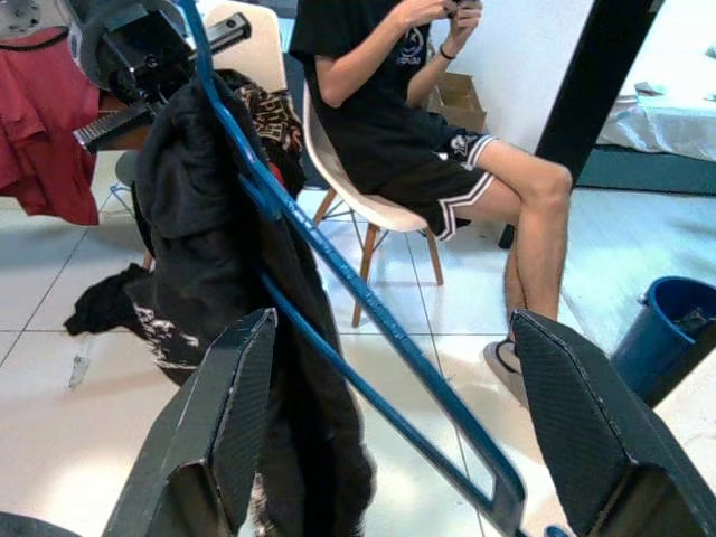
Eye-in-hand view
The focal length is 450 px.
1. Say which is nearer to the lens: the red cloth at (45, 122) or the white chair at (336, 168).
Should be the red cloth.
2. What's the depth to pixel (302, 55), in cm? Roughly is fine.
Pixel (302, 55) sits about 101 cm away.
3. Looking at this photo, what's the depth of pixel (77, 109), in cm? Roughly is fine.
Estimated at 82 cm.
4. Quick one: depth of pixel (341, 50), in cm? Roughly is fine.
I'd estimate 98 cm.
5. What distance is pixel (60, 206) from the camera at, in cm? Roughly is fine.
Close to 87 cm.
